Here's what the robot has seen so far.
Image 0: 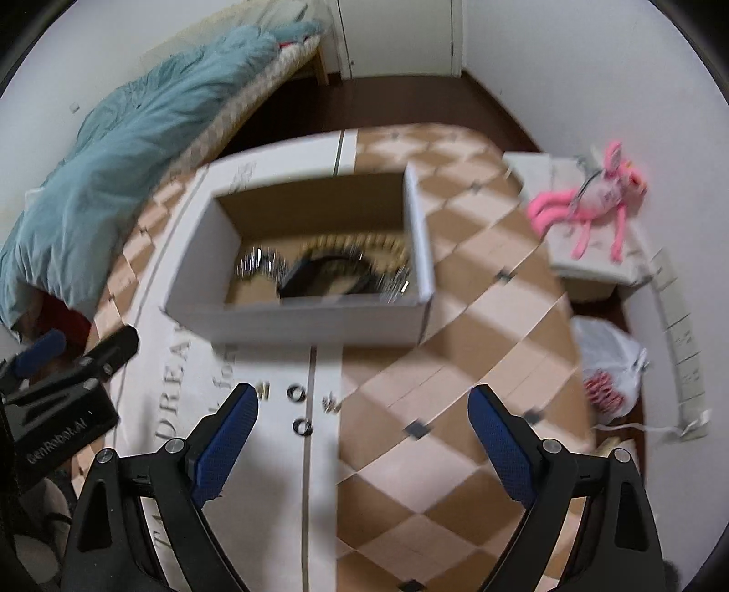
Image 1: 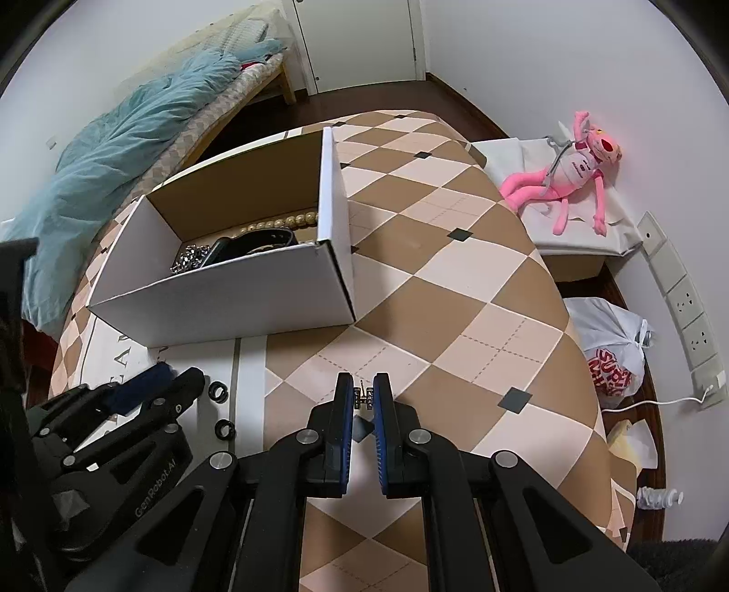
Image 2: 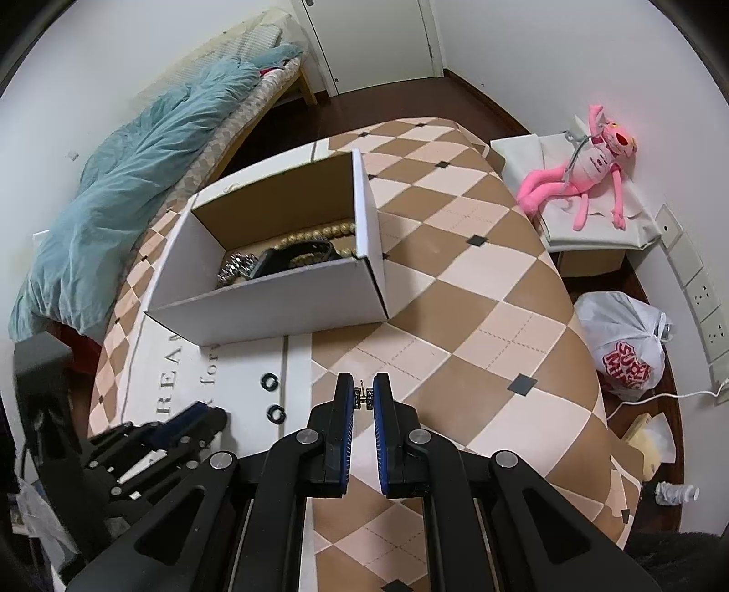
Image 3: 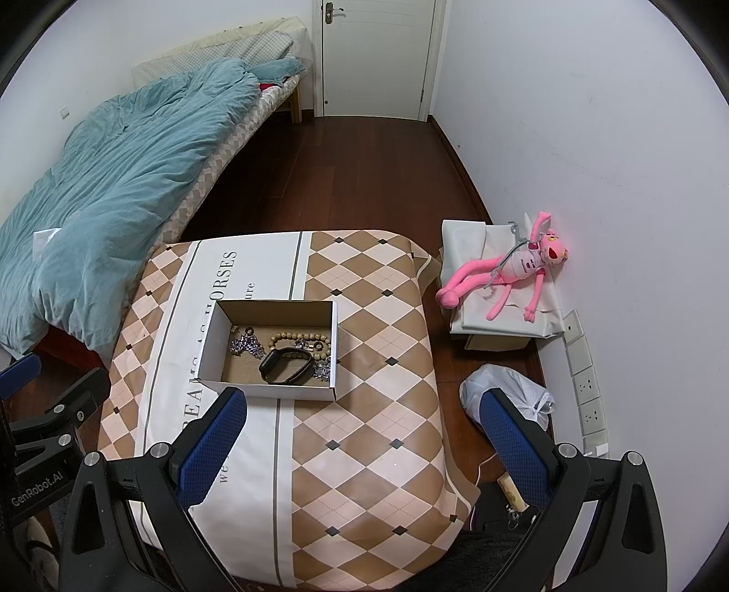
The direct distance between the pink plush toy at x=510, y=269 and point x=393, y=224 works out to 61 cm.
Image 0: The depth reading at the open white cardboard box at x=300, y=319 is 17 cm.
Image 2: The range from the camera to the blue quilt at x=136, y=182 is 38 cm.
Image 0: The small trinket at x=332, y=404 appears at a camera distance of 19 cm.
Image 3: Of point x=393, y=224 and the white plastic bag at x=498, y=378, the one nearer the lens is the white plastic bag at x=498, y=378.
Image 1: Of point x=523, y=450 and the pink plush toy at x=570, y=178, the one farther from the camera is the pink plush toy at x=570, y=178.
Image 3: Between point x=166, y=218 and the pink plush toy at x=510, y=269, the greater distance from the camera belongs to the pink plush toy at x=510, y=269.
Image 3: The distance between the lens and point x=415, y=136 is 177 cm.
